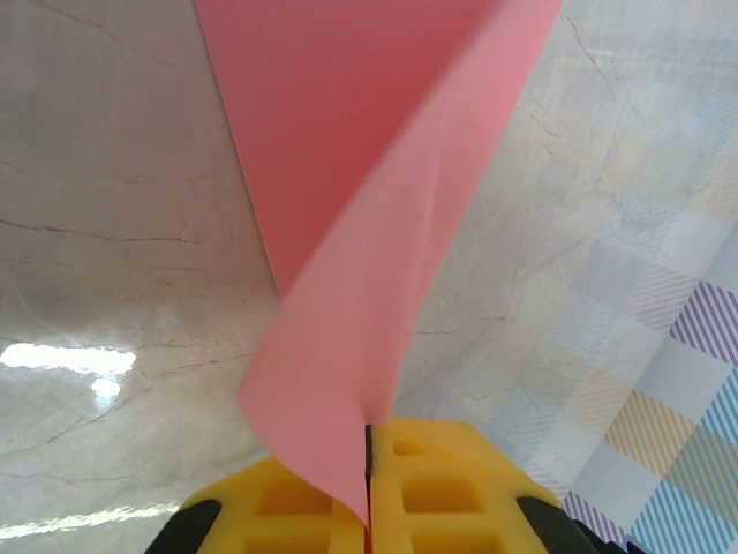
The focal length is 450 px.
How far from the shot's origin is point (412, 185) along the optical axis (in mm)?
129

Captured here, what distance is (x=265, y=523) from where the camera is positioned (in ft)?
0.189

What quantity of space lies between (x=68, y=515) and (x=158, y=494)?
0.070ft

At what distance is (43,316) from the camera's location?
0.084m

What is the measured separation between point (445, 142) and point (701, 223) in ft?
1.389

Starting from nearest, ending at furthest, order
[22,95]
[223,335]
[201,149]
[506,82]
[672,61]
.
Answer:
[22,95] → [201,149] → [223,335] → [506,82] → [672,61]

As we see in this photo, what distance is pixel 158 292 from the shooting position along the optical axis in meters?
0.097

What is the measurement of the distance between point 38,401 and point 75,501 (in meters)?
0.032

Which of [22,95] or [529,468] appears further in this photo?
[529,468]

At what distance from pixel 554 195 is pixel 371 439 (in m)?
0.160

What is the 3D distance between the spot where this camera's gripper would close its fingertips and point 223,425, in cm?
5.3

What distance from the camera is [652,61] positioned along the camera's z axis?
20.8 cm

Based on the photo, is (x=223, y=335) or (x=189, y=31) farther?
(x=223, y=335)

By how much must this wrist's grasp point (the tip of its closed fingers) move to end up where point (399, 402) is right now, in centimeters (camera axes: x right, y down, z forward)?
(1.5, 1.6, 9.6)

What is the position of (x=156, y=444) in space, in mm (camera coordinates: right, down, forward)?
(-53, 42, 115)

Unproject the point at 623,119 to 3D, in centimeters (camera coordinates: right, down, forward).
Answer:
(12.4, -7.6, 21.4)

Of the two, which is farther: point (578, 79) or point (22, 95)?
point (578, 79)

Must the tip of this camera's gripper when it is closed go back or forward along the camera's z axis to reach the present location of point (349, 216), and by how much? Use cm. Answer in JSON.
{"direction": "forward", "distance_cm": 2.5}

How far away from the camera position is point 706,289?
60.9 cm

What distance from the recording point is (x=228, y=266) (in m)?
0.106

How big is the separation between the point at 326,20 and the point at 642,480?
72.1 cm

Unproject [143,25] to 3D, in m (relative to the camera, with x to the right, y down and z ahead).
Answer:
(-0.037, -0.042, 0.075)

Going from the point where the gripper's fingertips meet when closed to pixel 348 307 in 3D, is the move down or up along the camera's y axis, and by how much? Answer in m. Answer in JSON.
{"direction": "up", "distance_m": 0.027}

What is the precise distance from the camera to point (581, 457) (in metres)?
0.559

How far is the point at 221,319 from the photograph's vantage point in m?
0.111

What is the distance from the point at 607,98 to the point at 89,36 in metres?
0.198

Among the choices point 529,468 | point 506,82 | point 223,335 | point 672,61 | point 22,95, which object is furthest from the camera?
point 529,468
